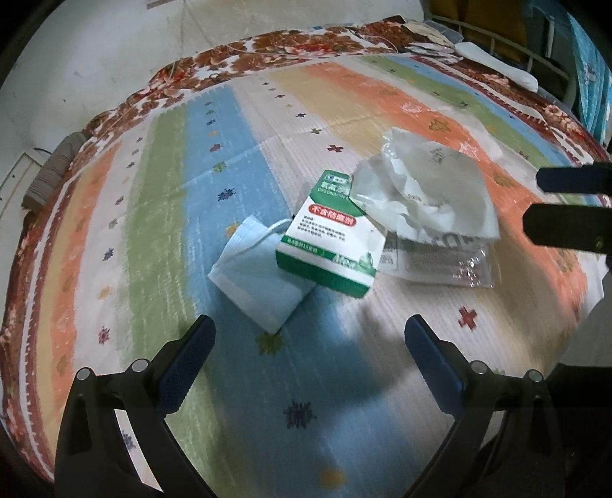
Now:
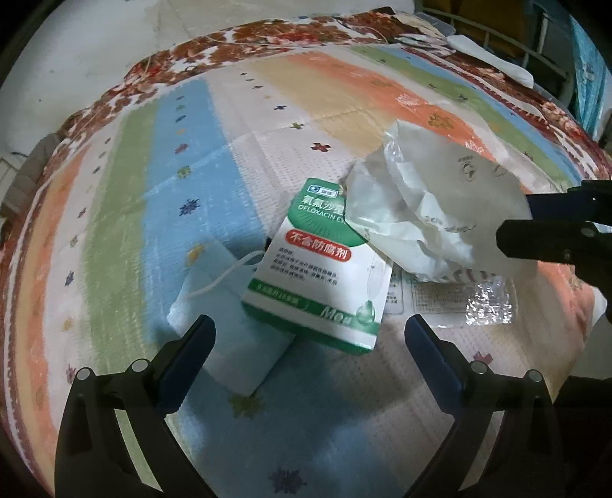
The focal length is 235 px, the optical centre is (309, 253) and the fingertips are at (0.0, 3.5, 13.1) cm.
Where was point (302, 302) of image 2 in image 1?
[320, 251]
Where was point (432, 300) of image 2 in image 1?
[421, 262]
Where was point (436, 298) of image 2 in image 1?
[424, 261]
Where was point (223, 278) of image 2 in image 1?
[257, 242]
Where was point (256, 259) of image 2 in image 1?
[284, 228]
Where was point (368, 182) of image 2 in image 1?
[370, 172]
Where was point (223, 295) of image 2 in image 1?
[257, 255]
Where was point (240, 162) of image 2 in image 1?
[269, 160]
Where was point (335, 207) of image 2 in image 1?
[345, 190]
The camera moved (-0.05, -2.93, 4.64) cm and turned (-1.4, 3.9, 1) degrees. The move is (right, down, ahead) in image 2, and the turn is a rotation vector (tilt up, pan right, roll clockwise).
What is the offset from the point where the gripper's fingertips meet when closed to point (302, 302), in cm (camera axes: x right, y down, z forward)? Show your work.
In image 1: (320, 251)
Lens distortion: small
With the camera's turn undone = (320, 251) rotated by (1.4, -3.9, -1) degrees = (304, 245)
Shift in y = 245 - 302 = -57 px
Pixels from centre = 245 - 253 = -8 px
Depth = (focal length * move down - pixels from centre * move ahead) / shift = (235 * (-2.93) - (-8) * 4.64) / (-57) = (-688.55 - (-37.12)) / (-57) = -651.43 / (-57) = 11.4 cm
Right of the camera = (x - centre x) * depth / focal length = (302 - 309) * 11.4 / 235 = -0.3 cm
Down from the camera = (y - centre y) * depth / focal length = (302 - 253) * 11.4 / 235 = 2.4 cm
Offset = (right, down, depth) - fingertips = (-0.3, 2.4, 11.4) - (0.0, 3.5, 13.1) = (-0.3, -1.1, -1.7) cm
Between the fingers? maybe
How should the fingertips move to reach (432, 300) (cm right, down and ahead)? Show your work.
In image 1: (421, 262)
Lens distortion: too large to triangulate
Depth by eye: about 13.7 cm
Right of the camera: about 8.0 cm
Down from the camera: about 3.1 cm
Offset = (right, down, depth) - fingertips = (8.0, 3.1, 13.7) - (0.0, 3.5, 13.1) = (8.0, -0.4, 0.6) cm
Between the fingers? no
